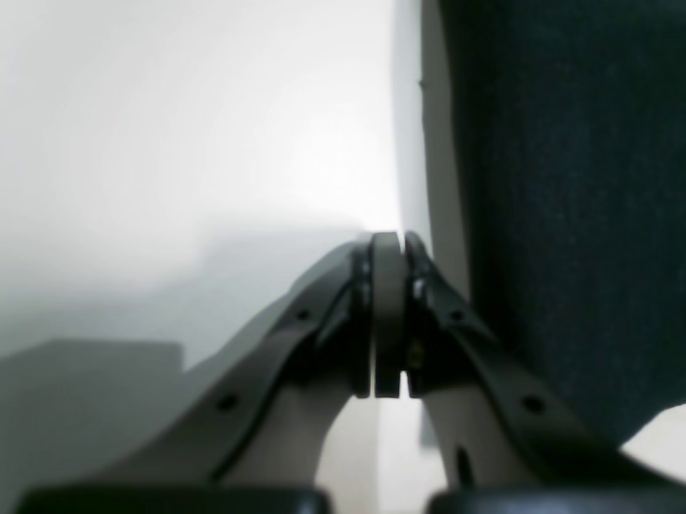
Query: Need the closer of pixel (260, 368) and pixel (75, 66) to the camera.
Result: pixel (260, 368)
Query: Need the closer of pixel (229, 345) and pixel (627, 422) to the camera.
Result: pixel (229, 345)
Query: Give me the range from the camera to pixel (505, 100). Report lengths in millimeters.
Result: 123
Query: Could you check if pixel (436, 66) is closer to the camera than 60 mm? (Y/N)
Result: N
